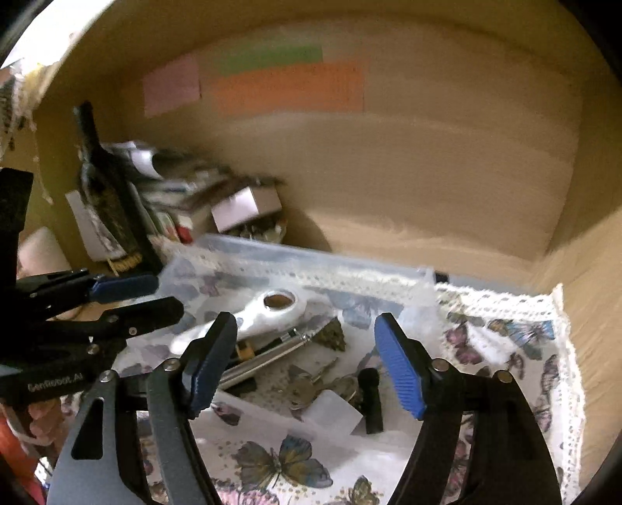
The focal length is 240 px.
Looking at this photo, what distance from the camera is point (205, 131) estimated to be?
1.039ft

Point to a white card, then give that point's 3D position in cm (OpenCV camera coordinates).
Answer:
[334,412], at (2.2, 11.6, 15.2)

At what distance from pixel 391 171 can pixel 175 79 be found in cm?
36.7

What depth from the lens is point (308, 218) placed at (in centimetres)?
35.6

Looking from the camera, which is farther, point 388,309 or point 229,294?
point 229,294

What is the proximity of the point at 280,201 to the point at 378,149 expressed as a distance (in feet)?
0.539

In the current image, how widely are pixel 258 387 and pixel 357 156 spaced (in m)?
0.282

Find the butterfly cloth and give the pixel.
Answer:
(517, 350)

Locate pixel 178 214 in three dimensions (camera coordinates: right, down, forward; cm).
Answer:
(-16.9, -5.8, 28.7)

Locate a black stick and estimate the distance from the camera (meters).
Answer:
(371,400), 0.166 meters

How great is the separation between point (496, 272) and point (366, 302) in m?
0.230

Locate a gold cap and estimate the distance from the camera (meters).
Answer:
(244, 352), 0.212 meters

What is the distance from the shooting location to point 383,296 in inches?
10.78

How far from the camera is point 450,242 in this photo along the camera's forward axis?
29.6 centimetres

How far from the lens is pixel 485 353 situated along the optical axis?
192mm

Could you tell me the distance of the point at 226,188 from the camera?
0.286 metres

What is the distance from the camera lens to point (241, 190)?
0.943ft

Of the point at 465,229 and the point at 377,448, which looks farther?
the point at 465,229

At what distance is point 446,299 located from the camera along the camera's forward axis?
0.845ft

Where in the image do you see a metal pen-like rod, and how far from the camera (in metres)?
(268,357), 0.208 metres

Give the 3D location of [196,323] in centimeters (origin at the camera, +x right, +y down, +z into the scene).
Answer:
(-12.8, 7.7, 25.5)

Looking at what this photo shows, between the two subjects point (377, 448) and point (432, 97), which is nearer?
point (377, 448)
